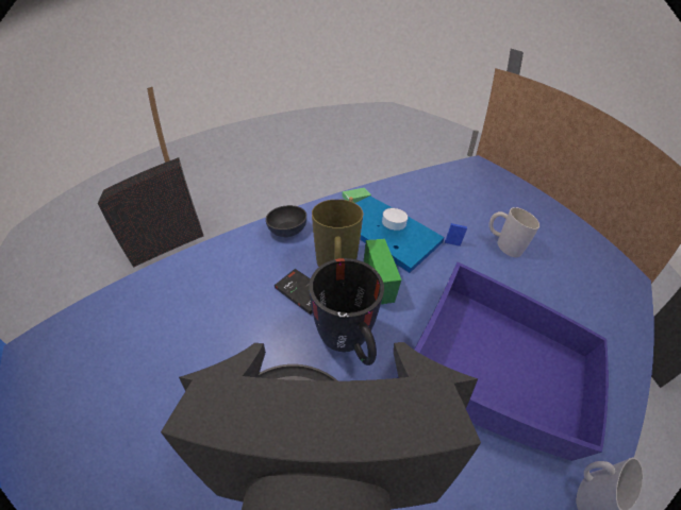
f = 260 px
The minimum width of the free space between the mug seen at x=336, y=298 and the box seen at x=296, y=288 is 19 millimeters.
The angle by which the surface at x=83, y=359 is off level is 0°.
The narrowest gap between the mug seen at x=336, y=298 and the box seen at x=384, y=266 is 26 millimeters.
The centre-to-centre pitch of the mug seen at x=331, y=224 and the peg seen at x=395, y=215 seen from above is 160 millimeters.
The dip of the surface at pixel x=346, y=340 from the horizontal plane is 85°.
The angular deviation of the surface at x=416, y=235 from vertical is 90°.
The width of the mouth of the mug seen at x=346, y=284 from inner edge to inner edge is 79 millimeters.
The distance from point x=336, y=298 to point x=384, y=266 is 88 millimeters.
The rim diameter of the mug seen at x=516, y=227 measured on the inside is 75 millimeters.
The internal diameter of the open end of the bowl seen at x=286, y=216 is 81 millimeters.
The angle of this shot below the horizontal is 44°.
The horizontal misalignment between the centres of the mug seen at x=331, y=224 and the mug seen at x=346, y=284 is 148 millimeters.
